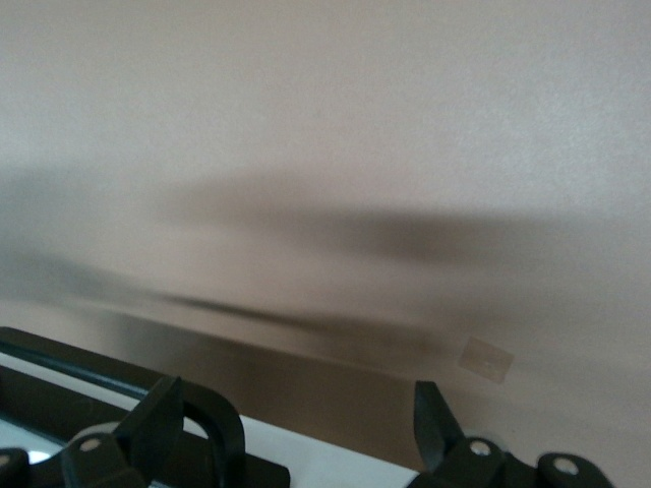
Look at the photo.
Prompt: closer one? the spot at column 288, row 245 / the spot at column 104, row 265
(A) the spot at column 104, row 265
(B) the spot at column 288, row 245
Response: B

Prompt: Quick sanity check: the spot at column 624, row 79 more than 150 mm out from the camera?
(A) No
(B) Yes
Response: B

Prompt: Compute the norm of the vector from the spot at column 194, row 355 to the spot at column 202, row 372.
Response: 17 mm

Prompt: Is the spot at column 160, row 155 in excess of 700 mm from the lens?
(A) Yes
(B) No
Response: B

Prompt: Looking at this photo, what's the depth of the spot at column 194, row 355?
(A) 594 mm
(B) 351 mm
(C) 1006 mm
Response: B

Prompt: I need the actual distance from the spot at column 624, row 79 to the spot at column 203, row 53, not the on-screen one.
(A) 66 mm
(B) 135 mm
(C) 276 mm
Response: C

